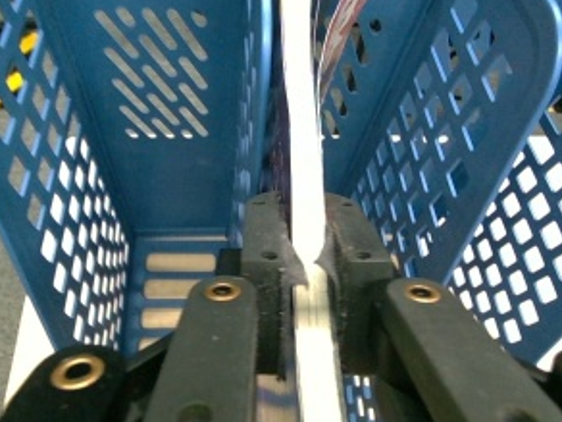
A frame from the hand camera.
Report the depth value at point 129,380.
[A] 1 cm
[B] 6 cm
[C] 3 cm
B
Which is more close to camera, point 439,243 or point 401,324?
[A] point 401,324
[B] point 439,243
A
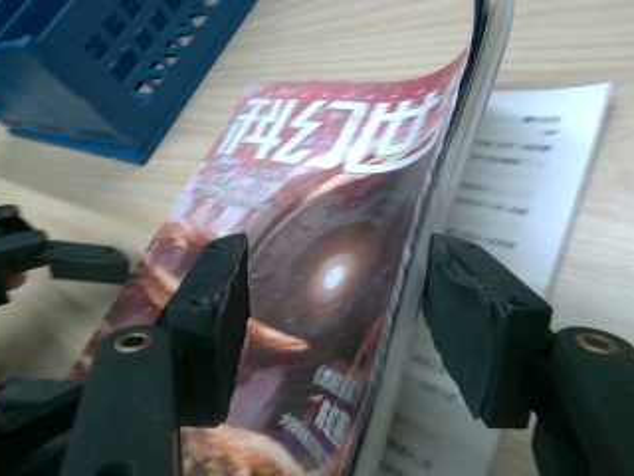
Report the depth value at point 541,342.
[A] 7 cm
[B] 4 cm
[C] 13 cm
A
Which is more close to camera, point 605,296 or point 224,223?
[A] point 224,223
[B] point 605,296
B
